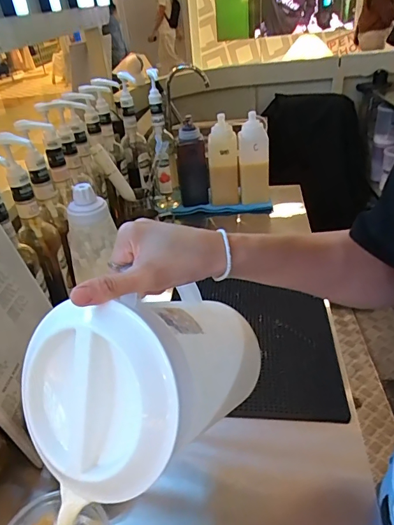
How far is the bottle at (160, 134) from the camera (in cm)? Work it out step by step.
Opposite edges: (157, 71), (160, 211)
Actual size ≈ 38.0 cm
Apparent size = √((160 − 157)² + (211 − 71)²) = 140 px
Focal length ≈ 420 px
Distance from the camera = focal length × actual size / apparent size = 420 × 38.0 / 140 = 114.0 cm
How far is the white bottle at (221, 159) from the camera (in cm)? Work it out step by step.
Opposite edges: (220, 113), (223, 206)
Actual size ≈ 25.7 cm
Apparent size = √((223 − 220)² + (206 − 113)²) = 93 px
Distance from the camera = focal length × actual size / apparent size = 420 × 25.7 / 93 = 116.1 cm
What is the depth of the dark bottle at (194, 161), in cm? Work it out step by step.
Opposite edges: (186, 115), (196, 206)
Actual size ≈ 25.1 cm
Apparent size = √((196 − 186)² + (206 − 115)²) = 92 px
Distance from the camera = focal length × actual size / apparent size = 420 × 25.1 / 92 = 114.6 cm
